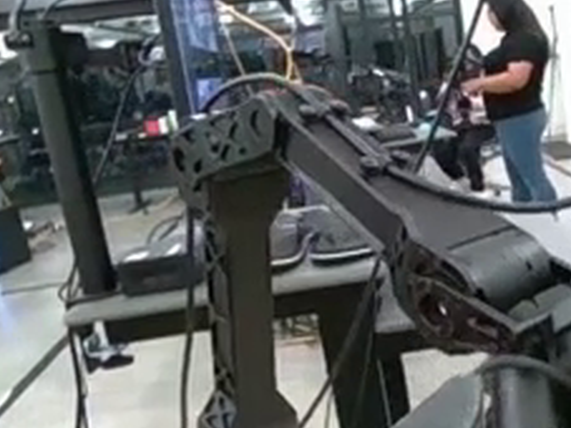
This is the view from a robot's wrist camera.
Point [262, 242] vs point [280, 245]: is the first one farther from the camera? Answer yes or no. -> no
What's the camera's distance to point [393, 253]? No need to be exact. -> 18 in
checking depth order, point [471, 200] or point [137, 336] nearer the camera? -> point [471, 200]
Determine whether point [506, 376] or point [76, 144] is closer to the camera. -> point [506, 376]
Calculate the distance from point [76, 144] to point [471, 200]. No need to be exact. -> 35 in
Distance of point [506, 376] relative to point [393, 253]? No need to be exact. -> 4 in
